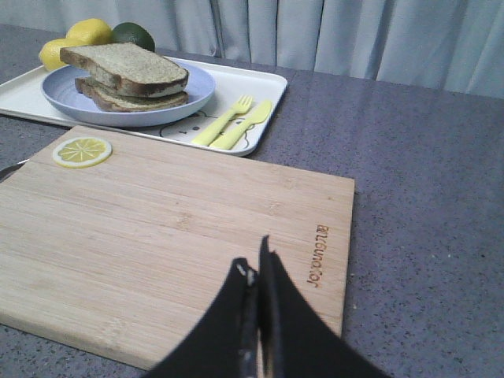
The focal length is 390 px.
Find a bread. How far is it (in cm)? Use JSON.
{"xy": [124, 67], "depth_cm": 49.0}
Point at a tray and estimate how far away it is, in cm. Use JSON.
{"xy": [21, 98], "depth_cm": 54.7}
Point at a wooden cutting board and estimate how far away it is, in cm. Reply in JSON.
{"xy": [120, 247], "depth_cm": 31.1}
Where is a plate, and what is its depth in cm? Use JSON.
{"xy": [60, 92], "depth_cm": 52.9}
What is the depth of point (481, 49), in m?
0.641
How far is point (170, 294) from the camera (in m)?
0.277
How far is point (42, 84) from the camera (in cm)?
50.2
